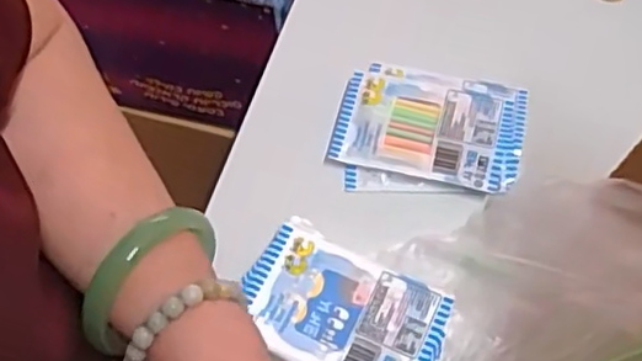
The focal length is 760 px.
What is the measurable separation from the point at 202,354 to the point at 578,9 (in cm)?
40.0

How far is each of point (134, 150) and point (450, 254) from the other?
0.613 feet

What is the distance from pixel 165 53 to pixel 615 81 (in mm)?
373

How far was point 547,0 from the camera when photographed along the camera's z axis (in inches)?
22.47

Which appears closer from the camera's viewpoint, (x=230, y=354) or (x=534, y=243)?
(x=230, y=354)

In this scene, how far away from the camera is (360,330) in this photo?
40.5 centimetres

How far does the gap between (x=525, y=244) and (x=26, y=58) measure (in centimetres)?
27.8

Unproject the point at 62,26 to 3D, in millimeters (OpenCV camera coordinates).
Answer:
(-131, -78, 388)

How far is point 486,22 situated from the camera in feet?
2.008

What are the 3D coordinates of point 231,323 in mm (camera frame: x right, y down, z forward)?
(-38, 61, 326)

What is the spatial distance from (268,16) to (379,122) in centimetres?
15.6

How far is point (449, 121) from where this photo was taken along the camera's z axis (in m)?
0.467

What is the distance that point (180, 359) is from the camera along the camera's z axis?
1.009 feet

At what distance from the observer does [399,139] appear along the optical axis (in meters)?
0.467

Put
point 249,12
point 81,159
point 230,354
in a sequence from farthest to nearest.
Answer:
point 249,12 → point 81,159 → point 230,354

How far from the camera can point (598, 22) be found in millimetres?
556

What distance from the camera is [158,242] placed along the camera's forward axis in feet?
1.139

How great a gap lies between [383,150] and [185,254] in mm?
163

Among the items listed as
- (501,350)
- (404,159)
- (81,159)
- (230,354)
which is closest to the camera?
(230,354)

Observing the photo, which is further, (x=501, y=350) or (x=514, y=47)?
(x=514, y=47)

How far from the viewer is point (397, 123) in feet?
1.550

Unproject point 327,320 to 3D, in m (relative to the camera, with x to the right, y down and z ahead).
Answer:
(0.004, 0.076, 0.408)

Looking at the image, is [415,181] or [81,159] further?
[415,181]
